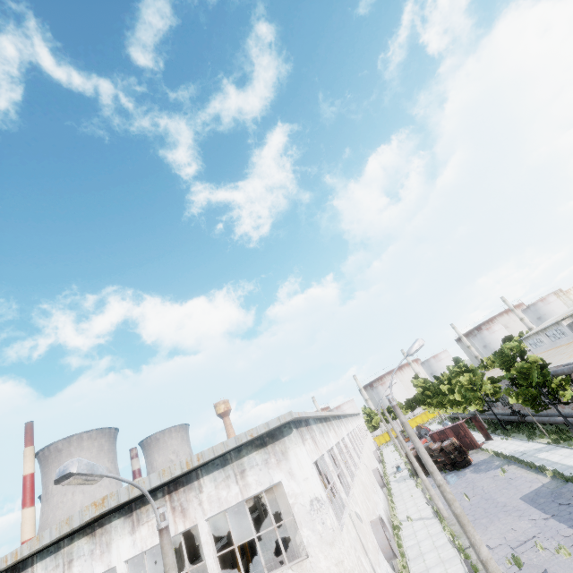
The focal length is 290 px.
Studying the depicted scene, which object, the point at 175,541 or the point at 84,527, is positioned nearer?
the point at 84,527

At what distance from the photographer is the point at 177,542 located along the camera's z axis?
75.7ft

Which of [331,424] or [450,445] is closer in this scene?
[331,424]

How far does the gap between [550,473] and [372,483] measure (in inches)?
558

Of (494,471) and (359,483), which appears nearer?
(359,483)

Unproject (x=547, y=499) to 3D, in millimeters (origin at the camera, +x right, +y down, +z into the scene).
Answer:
(16297, 13278, 17891)

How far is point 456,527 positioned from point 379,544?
25.3 feet

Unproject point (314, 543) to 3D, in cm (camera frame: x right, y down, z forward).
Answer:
(107, 974, 1088)

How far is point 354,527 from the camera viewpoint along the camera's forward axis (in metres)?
13.8

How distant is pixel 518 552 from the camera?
1462 centimetres

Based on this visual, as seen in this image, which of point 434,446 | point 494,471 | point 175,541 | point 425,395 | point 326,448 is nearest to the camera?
point 326,448

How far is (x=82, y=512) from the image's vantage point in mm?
13062

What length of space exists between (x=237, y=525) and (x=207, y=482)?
22.2m

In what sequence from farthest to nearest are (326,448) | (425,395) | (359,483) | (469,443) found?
(425,395) > (469,443) > (359,483) > (326,448)

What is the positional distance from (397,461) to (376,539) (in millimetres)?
41080

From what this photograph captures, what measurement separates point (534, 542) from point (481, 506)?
26.5 ft

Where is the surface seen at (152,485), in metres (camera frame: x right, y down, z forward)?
(-5.93, 8.83, 12.70)

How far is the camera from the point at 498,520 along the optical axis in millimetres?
18312

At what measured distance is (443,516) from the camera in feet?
72.8

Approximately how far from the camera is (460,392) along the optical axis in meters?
38.3

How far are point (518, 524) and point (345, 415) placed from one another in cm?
2150

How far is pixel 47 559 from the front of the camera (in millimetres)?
13305

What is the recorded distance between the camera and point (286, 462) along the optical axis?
12.2m
